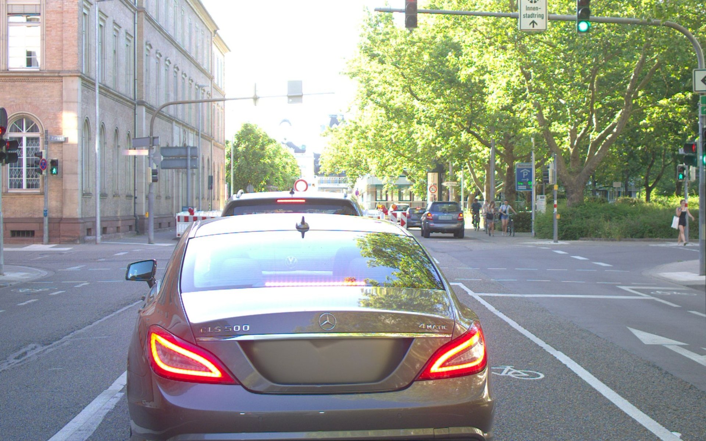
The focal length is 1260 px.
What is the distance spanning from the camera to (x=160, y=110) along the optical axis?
58.7 m

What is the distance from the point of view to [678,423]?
8.83 metres

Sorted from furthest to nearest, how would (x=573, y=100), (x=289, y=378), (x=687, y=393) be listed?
(x=573, y=100) → (x=687, y=393) → (x=289, y=378)

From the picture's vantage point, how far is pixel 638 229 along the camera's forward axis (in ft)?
161

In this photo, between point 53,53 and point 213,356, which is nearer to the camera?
point 213,356

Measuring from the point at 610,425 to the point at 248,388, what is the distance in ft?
12.7

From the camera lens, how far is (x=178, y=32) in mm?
64288

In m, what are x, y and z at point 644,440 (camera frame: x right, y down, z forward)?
(1.89, 1.44, 8.14)

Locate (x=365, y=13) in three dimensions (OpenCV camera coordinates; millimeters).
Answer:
(848, -11375, 71068)

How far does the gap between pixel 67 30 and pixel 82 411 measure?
36752 mm

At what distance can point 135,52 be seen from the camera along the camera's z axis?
176ft

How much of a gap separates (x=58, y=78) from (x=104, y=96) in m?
2.95

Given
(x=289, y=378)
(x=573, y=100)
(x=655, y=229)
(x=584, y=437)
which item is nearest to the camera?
(x=289, y=378)

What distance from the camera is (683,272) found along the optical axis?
27916 millimetres

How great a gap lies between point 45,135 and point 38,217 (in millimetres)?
2897

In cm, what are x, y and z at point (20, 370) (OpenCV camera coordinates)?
(-305, 141, 1163)

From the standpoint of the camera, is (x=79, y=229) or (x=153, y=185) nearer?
(x=79, y=229)

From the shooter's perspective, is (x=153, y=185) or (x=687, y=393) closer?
(x=687, y=393)

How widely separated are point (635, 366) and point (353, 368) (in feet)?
22.4

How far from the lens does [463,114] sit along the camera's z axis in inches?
2705

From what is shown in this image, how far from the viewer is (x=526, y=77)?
5152 centimetres

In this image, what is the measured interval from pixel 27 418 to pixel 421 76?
6236 centimetres

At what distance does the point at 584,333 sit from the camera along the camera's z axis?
48.9ft
